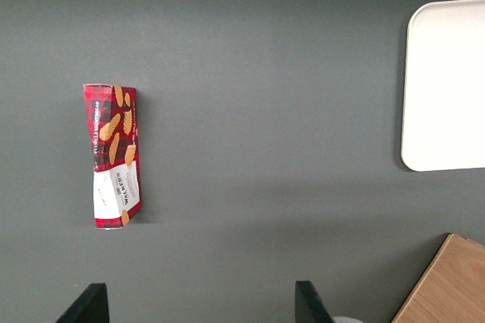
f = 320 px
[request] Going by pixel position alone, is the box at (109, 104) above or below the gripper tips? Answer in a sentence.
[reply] The box at (109, 104) appears above the gripper tips in the image.
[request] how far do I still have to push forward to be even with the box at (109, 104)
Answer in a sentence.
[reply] Along the gripper's pointing direction, the box at (109, 104) lies ahead of the fingertips by 30.5 centimeters.
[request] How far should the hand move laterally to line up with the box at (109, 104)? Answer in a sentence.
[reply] The lateral move that lines the hand up with the box at (109, 104) is 14.4 centimeters left.
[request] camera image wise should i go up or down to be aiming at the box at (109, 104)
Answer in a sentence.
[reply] To point right at the box at (109, 104), the image-frame shift for the gripper is up.
